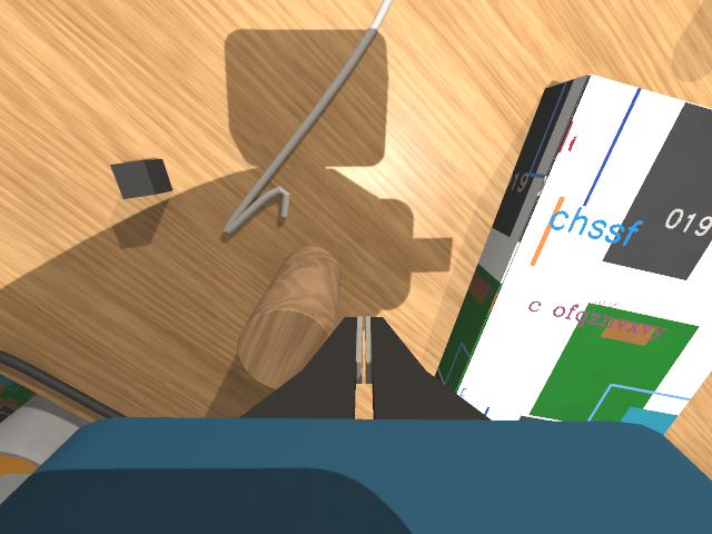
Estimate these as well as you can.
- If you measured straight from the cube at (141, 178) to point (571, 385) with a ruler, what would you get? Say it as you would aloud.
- Two hundred eighty-two millimetres
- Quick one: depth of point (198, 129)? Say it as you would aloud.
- One hundred seventy-eight millimetres
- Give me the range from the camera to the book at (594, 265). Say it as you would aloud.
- One hundred seventy-three millimetres
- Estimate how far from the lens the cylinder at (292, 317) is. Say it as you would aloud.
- One hundred twenty-three millimetres
